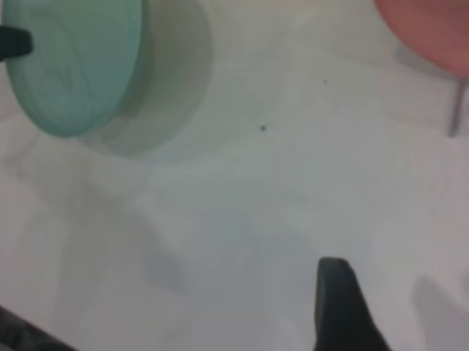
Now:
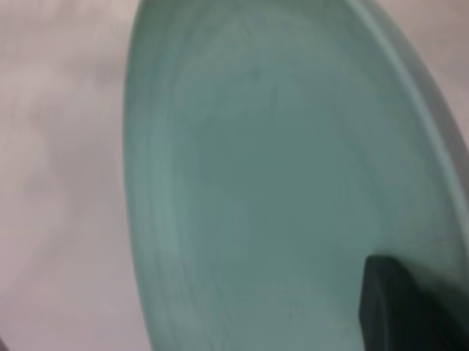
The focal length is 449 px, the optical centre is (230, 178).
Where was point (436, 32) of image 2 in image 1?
[310, 24]
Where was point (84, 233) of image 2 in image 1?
[110, 247]
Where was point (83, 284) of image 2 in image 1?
[123, 282]
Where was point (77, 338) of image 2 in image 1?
[132, 321]
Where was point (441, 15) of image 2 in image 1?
[309, 11]
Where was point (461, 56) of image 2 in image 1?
[330, 35]
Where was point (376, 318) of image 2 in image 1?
on the gripper
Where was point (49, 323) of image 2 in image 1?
[107, 319]
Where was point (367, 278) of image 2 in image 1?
on the gripper
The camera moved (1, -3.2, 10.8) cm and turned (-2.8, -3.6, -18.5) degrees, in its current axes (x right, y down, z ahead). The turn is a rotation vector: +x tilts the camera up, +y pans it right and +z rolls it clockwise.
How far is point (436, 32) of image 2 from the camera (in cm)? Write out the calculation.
Same point in image 1: (310, 24)
Lens distortion: small
Without the rotation = (310, 24) rotated by (2.8, 3.6, 18.5) degrees = (391, 36)
Parallax in x = 391 - 436 = -45 px
Pixels from centre = 391 - 230 = 161 px
Depth = (focal length * move right - pixels from centre * move ahead) / parallax = (449 * 1 - 161 * 10.8) / (-45) = (449 - 1738.8) / (-45) = -1289.8 / (-45) = 28.7 cm
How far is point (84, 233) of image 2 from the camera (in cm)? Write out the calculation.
Same point in image 1: (110, 247)
Lens distortion: small
Without the rotation = (110, 247) rotated by (2.8, 3.6, 18.5) degrees = (128, 188)
Parallax in y = 188 - 233 = -45 px
Pixels from centre = 188 - 178 = 10 px
Depth = (focal length * move down - pixels from centre * move ahead) / parallax = (449 * (-3.2) - 10 * 10.8) / (-45) = (-1436.8 - 108) / (-45) = -1544.8 / (-45) = 34.3 cm
